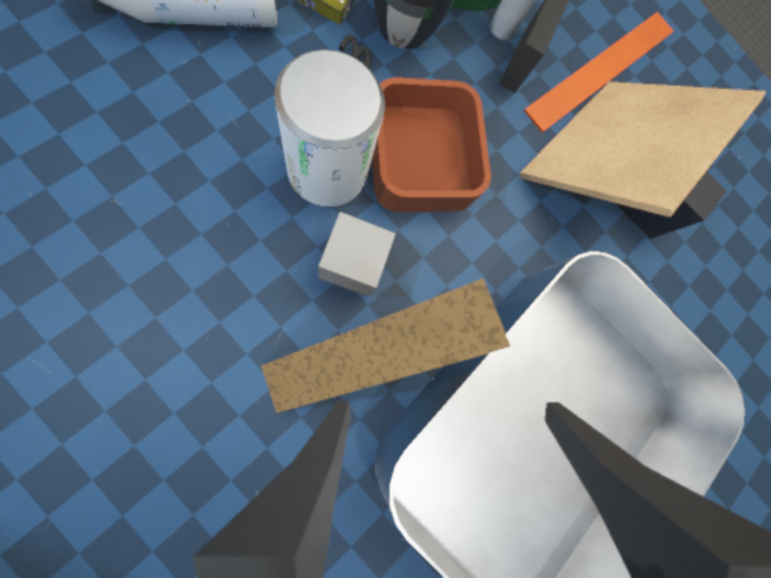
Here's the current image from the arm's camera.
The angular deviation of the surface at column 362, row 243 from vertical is 90 deg.
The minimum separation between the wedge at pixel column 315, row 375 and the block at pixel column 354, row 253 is 1.0 inches.
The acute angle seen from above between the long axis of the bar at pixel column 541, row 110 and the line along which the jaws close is 40 deg.
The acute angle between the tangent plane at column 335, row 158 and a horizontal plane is 90 deg.
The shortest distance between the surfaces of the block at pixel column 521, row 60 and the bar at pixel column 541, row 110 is 0.8 inches.
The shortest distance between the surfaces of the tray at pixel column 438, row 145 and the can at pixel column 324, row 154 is 0.3 inches.
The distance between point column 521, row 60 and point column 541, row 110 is 2.3 inches.
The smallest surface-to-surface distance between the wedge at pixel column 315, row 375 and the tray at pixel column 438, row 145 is 3.7 inches.
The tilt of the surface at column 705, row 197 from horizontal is 0 deg.
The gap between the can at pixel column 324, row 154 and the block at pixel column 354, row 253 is 0.9 inches.
